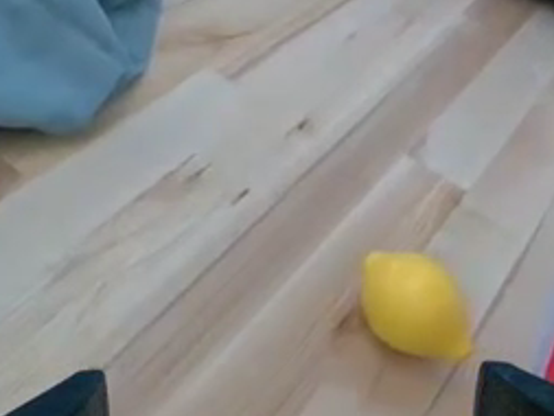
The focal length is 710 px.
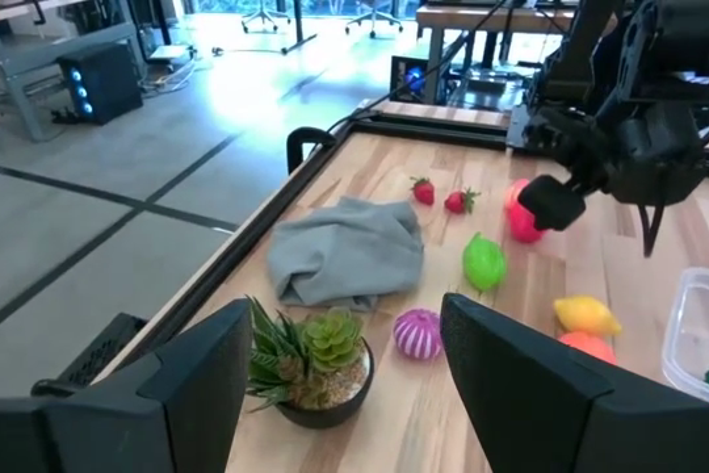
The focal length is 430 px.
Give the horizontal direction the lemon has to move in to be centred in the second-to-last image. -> Left
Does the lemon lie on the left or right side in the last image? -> Right
